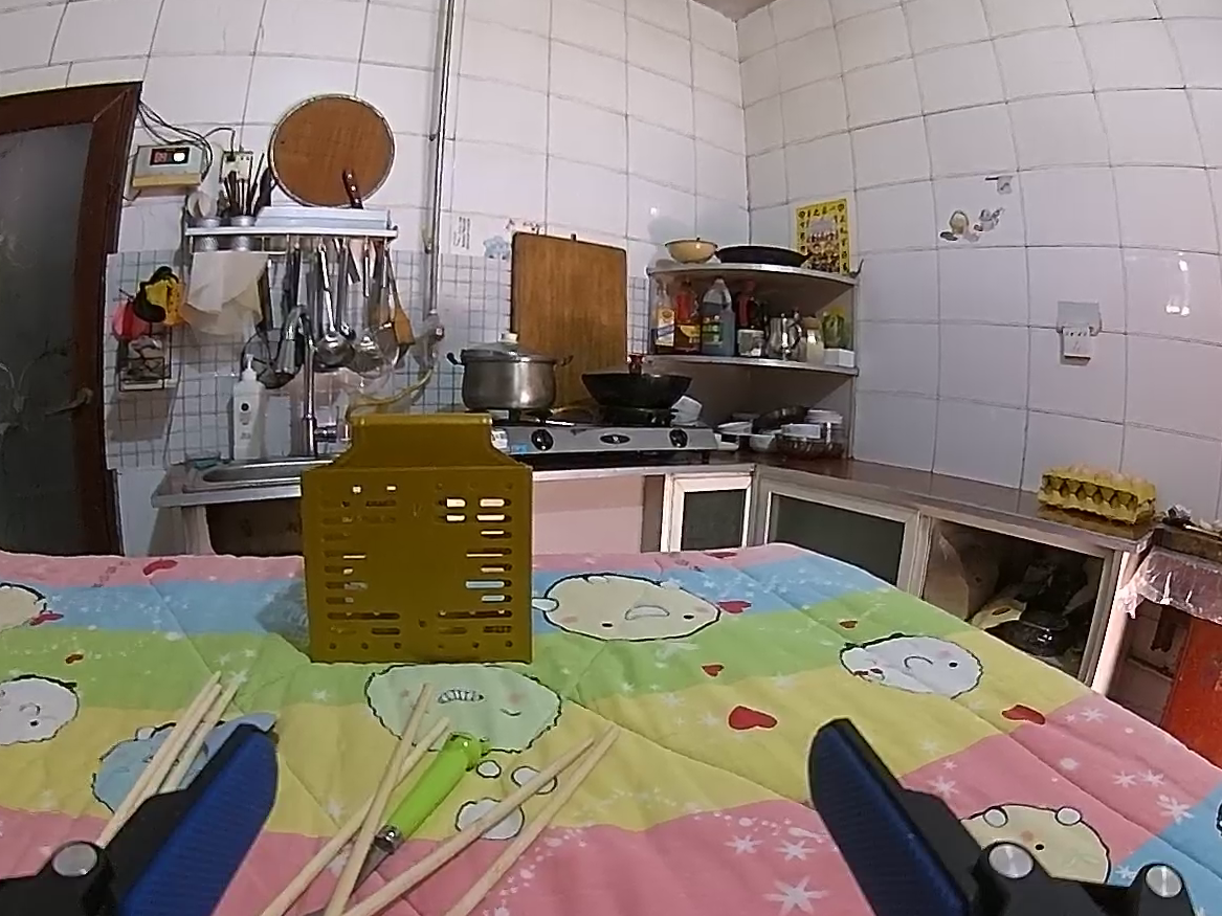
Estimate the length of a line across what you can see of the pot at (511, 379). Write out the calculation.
Physical size ≈ 23.4 cm
Edges: (462, 374), (554, 371)
Apparent size = √((554 − 462)² + (374 − 371)²) = 92 px
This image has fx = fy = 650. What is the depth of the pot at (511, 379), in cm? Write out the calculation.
Distance from the camera = focal length × physical size ÷ apparent size = 650 × 23.4 ÷ 92 = 165.3 cm
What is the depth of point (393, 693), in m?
0.370
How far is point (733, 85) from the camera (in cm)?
218.9
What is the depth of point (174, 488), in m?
1.150
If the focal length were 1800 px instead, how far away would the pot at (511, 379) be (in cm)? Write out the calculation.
Distance from the camera = focal length × physical size ÷ apparent size = 1800 × 23.4 ÷ 92 = 457.8 cm
